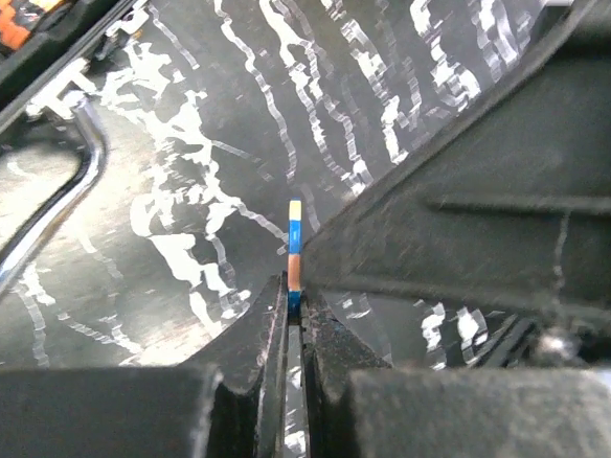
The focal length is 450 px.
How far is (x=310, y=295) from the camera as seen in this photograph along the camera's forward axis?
0.413ft

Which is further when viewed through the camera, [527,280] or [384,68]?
[384,68]

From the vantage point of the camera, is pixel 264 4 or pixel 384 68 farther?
pixel 384 68

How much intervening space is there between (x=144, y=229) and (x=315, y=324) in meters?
0.143

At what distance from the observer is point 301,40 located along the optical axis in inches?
11.70

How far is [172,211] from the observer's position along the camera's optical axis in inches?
9.02

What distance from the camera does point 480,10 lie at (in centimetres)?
43.6

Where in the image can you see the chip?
(293, 242)

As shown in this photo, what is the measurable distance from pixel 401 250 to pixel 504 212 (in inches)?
0.96

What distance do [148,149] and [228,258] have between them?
7.0 cm

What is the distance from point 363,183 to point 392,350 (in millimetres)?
114

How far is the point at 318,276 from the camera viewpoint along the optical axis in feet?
0.371

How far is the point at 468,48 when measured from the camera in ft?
1.353

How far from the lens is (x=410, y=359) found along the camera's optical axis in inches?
12.24

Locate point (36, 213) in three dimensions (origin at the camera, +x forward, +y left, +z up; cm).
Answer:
(19.3, 11.6, 0.7)

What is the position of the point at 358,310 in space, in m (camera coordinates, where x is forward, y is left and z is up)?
(0.290, -0.034, -0.052)

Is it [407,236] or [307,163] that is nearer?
[407,236]

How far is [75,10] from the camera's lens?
0.177 meters
